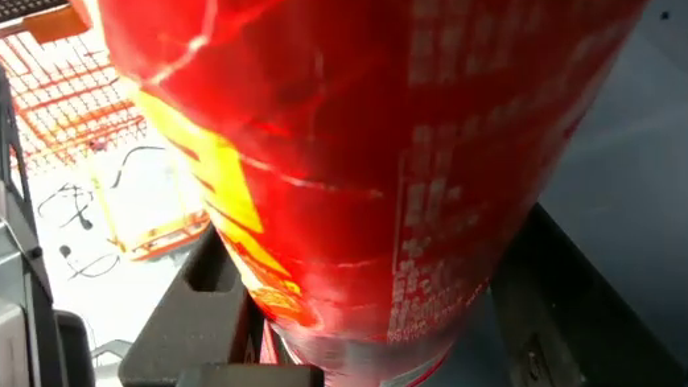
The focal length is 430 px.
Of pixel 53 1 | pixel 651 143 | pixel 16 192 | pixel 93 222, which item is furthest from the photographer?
pixel 93 222

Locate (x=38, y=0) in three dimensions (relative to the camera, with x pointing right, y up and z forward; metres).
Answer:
(-0.424, 0.268, 0.588)

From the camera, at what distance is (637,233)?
24.0 cm

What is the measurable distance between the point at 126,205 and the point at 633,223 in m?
1.41

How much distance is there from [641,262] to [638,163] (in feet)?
0.22

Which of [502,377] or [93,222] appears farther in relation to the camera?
[93,222]

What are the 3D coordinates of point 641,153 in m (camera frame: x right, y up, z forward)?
(0.185, 0.025, 0.267)

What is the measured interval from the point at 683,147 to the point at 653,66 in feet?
0.23

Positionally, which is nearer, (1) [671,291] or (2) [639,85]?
(1) [671,291]

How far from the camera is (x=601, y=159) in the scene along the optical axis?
0.27m

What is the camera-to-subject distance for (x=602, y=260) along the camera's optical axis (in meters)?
0.23

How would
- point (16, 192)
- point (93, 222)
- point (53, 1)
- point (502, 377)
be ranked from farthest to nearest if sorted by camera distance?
1. point (93, 222)
2. point (53, 1)
3. point (16, 192)
4. point (502, 377)

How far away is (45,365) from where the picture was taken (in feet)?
1.13

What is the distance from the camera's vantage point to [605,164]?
0.26 m

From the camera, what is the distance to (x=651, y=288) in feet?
0.74

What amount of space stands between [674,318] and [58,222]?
1564 mm

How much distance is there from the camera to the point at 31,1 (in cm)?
58.6

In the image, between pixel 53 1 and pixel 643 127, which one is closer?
pixel 643 127

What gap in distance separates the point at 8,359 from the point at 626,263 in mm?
417

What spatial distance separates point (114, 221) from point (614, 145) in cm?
137.7

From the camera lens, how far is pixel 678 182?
0.26 metres

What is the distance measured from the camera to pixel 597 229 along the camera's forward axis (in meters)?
0.24

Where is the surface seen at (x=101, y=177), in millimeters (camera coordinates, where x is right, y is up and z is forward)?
(-779, 52, 1386)
